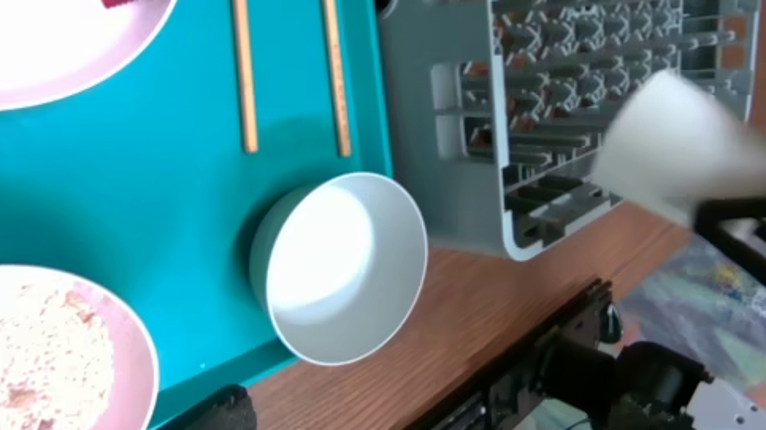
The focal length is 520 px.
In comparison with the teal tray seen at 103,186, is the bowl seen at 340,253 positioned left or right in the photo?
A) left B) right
B) right
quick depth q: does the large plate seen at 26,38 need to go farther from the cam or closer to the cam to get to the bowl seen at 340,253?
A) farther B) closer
A) farther
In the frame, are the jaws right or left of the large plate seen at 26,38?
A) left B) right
B) right
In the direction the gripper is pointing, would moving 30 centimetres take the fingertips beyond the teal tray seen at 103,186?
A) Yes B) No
A) Yes
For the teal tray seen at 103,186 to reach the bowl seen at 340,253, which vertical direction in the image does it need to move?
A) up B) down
B) down
